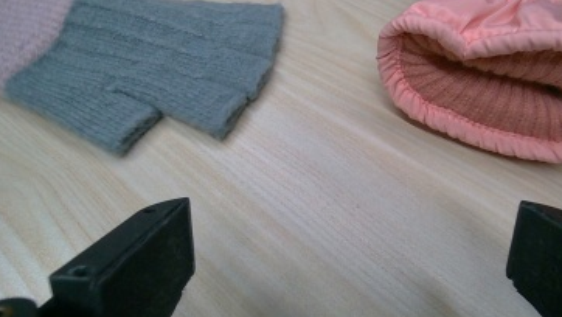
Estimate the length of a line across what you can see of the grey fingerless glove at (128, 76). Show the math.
Real span ≈ 13.0 cm
Edge pixels: (13, 76), (267, 76)
Span in the image = 267 - 13 = 254 px
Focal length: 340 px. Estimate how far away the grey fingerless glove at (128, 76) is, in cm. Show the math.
Distance = focal length * real span / span in the image = 340 * 13.0 / 254 = 17.4 cm
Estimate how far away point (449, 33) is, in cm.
11.9
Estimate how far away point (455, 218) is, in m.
0.132
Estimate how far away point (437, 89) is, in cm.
14.0
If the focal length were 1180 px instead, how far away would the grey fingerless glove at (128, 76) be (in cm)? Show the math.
Distance = focal length * real span / span in the image = 1180 * 13.0 / 254 = 60.4 cm
